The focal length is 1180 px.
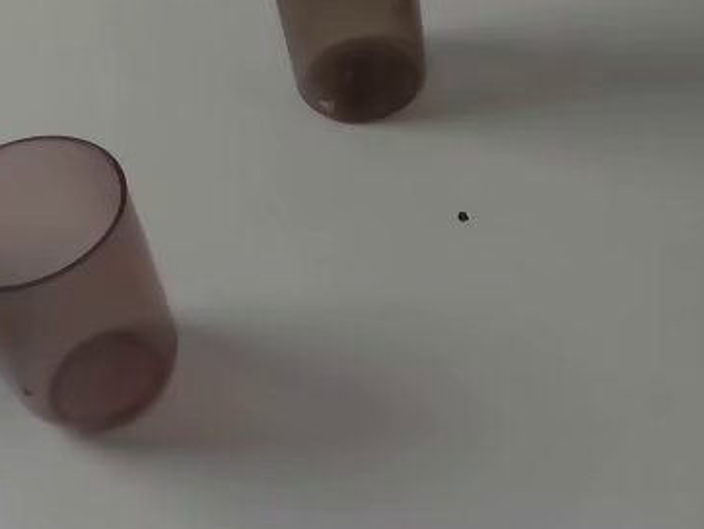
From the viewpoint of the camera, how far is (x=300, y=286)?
0.460m

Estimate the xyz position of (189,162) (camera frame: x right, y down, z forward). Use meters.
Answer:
(-0.070, -0.044, 0.513)

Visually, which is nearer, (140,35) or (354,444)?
(354,444)

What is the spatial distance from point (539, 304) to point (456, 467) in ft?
0.257

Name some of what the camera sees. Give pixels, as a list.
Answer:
- mauve cup (47, 281)

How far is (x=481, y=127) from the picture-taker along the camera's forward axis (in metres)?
0.509

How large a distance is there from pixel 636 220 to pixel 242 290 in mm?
157

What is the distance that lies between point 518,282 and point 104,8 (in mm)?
273

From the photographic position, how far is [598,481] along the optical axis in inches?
15.24

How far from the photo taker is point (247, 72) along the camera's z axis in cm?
54.9

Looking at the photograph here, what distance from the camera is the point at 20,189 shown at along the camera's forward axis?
1.314ft

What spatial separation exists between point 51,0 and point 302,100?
6.35 inches

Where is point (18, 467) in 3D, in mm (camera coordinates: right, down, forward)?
(-115, 70, 414)

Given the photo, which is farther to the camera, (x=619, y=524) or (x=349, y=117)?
(x=349, y=117)

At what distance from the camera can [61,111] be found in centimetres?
54.5

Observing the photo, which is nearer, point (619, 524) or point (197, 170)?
point (619, 524)

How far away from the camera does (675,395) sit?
0.408 meters

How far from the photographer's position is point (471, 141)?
504 mm
